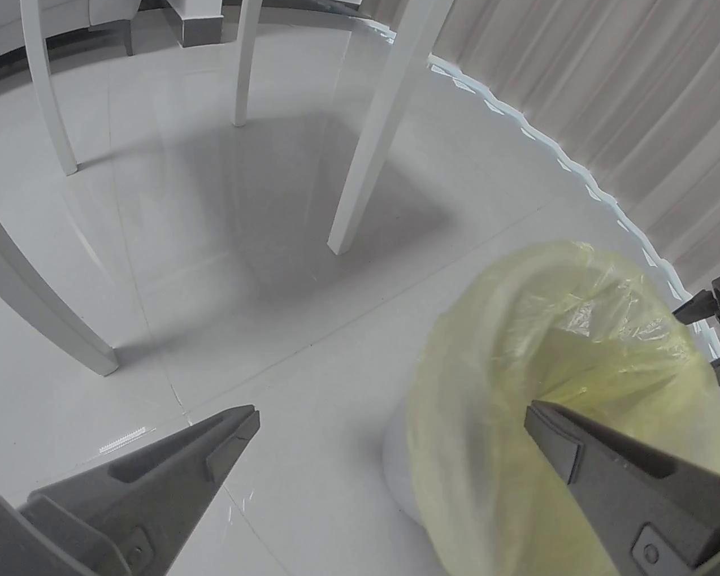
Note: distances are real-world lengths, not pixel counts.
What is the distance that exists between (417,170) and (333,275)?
35.8 cm

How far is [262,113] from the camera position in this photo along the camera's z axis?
0.579 meters

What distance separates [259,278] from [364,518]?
1.008 ft

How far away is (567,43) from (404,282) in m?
1.352

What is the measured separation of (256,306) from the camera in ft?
1.176

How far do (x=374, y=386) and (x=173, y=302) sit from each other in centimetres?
26.4

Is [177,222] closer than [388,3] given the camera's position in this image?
Yes

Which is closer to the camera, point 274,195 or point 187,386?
point 187,386

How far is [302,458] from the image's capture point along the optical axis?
285 millimetres

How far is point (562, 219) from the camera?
0.724m

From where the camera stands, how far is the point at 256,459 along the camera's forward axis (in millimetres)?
271

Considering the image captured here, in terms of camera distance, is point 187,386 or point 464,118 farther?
point 464,118

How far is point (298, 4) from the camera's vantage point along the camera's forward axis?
1.253 metres

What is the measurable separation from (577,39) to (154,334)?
161.9 centimetres

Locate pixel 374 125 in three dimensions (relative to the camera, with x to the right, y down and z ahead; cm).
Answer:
(1.3, -16.1, 26.5)

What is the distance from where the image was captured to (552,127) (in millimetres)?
1034

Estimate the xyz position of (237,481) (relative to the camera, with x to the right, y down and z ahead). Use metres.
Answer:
(-0.124, 0.194, 0.255)

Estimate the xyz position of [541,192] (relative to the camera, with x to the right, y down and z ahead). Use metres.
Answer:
(0.554, -0.288, 0.772)

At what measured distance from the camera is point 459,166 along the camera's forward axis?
2.261 ft

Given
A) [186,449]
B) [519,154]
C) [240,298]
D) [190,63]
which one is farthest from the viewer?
[519,154]

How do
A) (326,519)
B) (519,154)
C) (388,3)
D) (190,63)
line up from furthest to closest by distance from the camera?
(388,3) → (519,154) → (190,63) → (326,519)

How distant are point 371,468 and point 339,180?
46.2 cm

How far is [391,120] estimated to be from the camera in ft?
0.843
